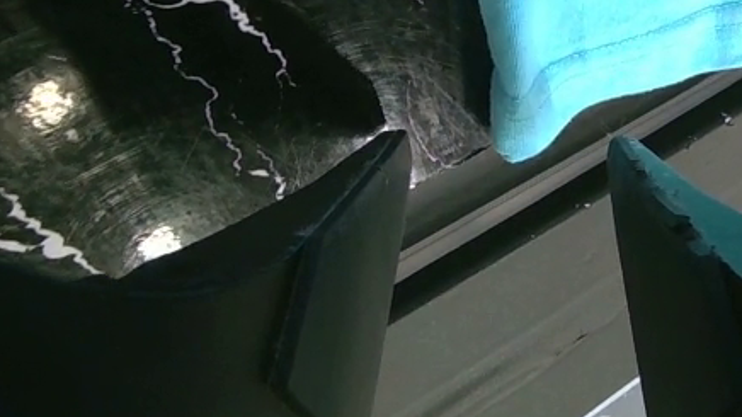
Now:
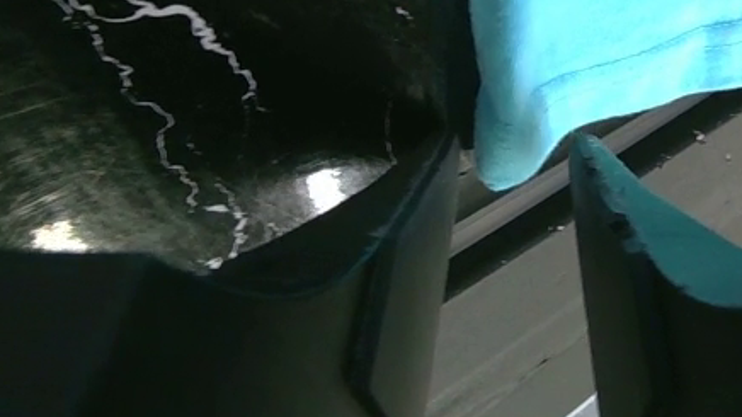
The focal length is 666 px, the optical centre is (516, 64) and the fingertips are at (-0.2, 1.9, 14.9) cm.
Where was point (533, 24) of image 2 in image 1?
[533, 5]
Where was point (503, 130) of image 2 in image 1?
[511, 103]
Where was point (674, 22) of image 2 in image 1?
[680, 3]
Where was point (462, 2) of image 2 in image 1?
out of view
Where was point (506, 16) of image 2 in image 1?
out of view
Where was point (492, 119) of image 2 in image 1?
[502, 95]
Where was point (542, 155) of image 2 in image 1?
[556, 130]
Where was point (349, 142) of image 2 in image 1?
[375, 115]
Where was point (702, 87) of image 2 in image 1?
[714, 66]
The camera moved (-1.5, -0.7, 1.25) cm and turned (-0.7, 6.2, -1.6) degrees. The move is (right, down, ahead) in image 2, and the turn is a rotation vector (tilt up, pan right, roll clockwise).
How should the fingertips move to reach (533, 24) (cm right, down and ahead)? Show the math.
Match in image 1: (533, 5)
Lens distortion: small
With the camera's turn undone = (533, 5) rotated by (0.7, -6.2, 1.6) degrees = (463, -4)
Shift in x = 463 - 533 = -70 px
Pixels from centre = 463 - 516 = -53 px
Depth = (focal length * move right - pixels from centre * move ahead) / shift = (666 * (-1.5) - (-53) * 1.25) / (-70) = (-999 - (-66.25)) / (-70) = -932.75 / (-70) = 13.3 cm
Right of the camera = (x - centre x) * depth / focal length = (533 - 516) * 13.3 / 666 = 0.3 cm
Down from the camera = (y - centre y) * depth / focal length = (24 - 64) * 13.3 / 666 = -0.8 cm
From the fingertips = (right, down, depth) - fingertips = (0.3, -0.8, 13.3) - (-0.2, 1.9, 14.9) = (0.5, -2.7, -1.6) cm
Would closing now pinch that exact spot? no
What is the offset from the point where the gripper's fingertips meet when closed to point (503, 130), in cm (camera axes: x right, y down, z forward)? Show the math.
Match in image 1: (511, 103)
Lens distortion: small
With the camera's turn undone = (511, 103) rotated by (0.7, -6.2, 1.6) degrees = (438, 94)
Shift in x = 438 - 503 = -65 px
Pixels from centre = 438 - 516 = -78 px
Depth = (focal length * move right - pixels from centre * move ahead) / shift = (666 * (-1.5) - (-78) * 1.25) / (-65) = (-999 - (-97.5)) / (-65) = -901.5 / (-65) = 13.9 cm
Right of the camera = (x - centre x) * depth / focal length = (503 - 516) * 13.9 / 666 = -0.3 cm
Down from the camera = (y - centre y) * depth / focal length = (130 - 64) * 13.9 / 666 = 1.4 cm
From the fingertips = (right, down, depth) - fingertips = (-0.3, 1.4, 13.9) - (-0.2, 1.9, 14.9) = (-0.1, -0.5, -1.0) cm
Would closing now pinch that exact spot? maybe
